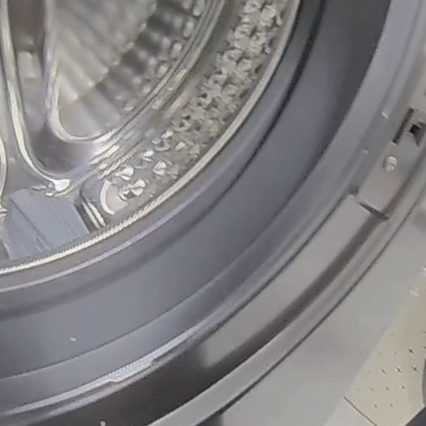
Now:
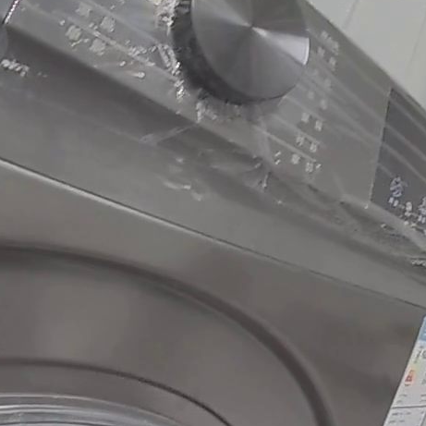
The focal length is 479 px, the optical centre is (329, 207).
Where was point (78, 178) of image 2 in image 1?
out of view
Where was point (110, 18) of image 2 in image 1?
out of view
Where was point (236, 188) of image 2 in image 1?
out of view
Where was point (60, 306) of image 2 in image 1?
out of view
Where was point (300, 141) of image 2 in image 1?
out of view
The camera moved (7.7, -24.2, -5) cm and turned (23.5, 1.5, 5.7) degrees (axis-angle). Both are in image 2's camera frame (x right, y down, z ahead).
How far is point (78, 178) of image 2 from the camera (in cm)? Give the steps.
Match in image 1: out of view, so can't triangulate
Depth ≈ 15.6 cm
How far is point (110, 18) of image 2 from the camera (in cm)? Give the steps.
Match in image 1: out of view, so can't triangulate
Depth ≈ 14.8 cm
